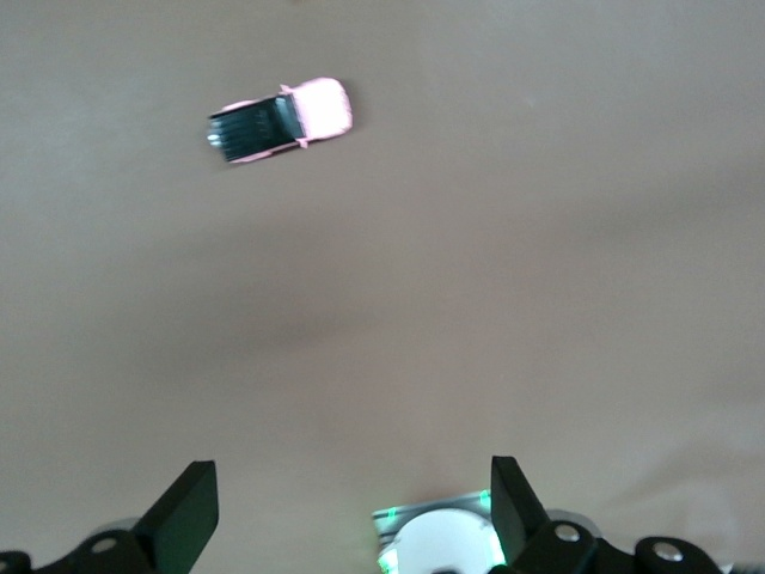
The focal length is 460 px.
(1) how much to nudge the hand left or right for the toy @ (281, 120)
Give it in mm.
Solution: 88 mm to the left
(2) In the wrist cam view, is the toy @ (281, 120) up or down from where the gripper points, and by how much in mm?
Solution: 198 mm up
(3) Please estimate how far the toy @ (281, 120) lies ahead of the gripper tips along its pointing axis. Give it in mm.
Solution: 285 mm
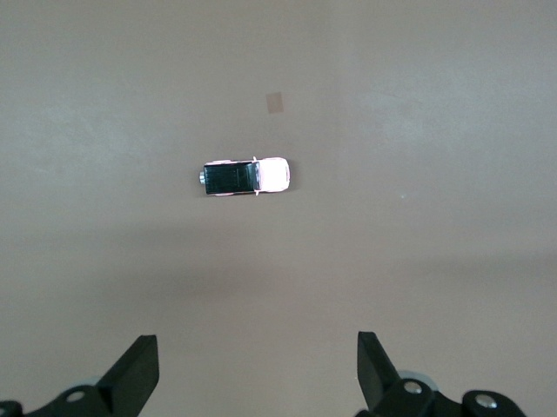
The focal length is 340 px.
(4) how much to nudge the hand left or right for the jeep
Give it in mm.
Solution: 41 mm to the left
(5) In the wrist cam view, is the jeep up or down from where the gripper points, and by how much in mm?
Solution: 84 mm up
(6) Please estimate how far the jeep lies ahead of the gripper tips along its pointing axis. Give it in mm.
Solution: 341 mm
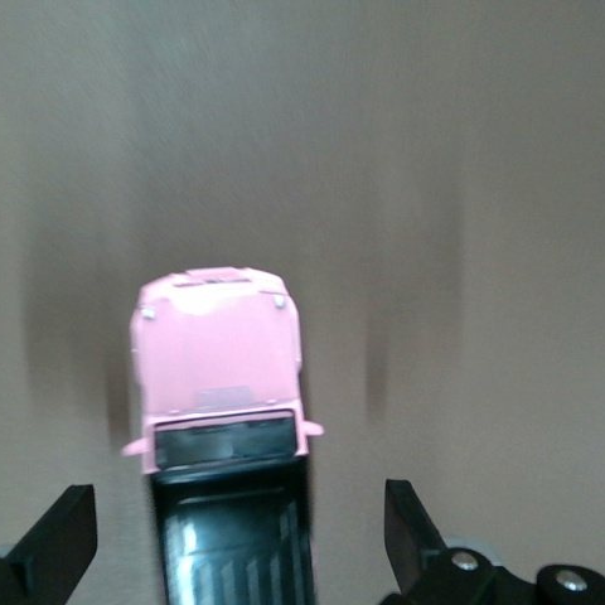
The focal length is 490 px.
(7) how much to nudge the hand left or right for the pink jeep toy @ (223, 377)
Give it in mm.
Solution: 3 mm to the left
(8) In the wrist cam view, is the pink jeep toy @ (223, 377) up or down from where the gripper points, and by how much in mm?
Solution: 45 mm up
